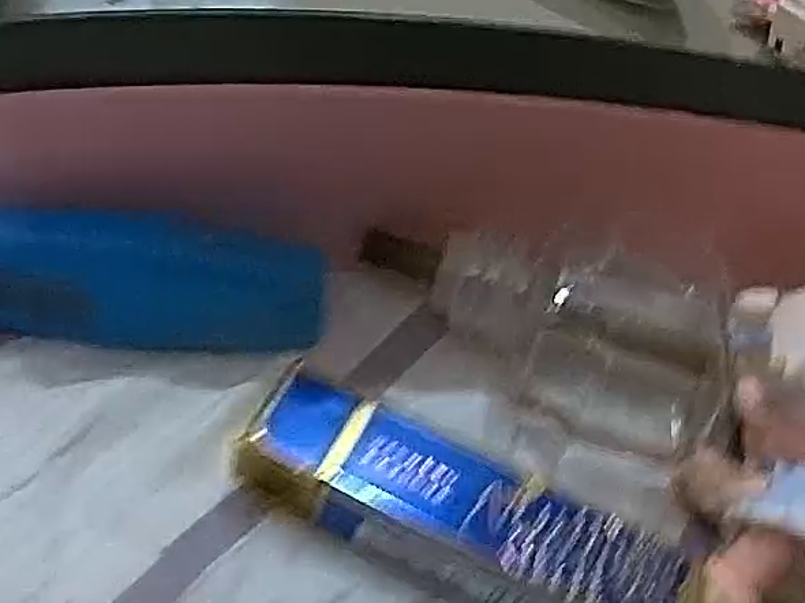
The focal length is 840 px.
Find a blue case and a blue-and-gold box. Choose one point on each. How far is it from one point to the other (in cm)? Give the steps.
Blue case: pixel (63, 281), depth ~ 14.6 cm
Blue-and-gold box: pixel (457, 508), depth ~ 13.0 cm
Difference across the image ~ 7.7 cm
Depth difference = 14.6 - 13.0 = 1.6 cm
Distance = sqrt(difference across the image**2 + depth difference**2) = sqrt(7.7**2 + 1.6**2) = 7.9 cm
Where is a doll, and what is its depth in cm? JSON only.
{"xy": [797, 420], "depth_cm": 13.4}
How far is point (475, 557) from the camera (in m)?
0.13
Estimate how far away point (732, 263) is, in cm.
16.9
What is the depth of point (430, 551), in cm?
12.9
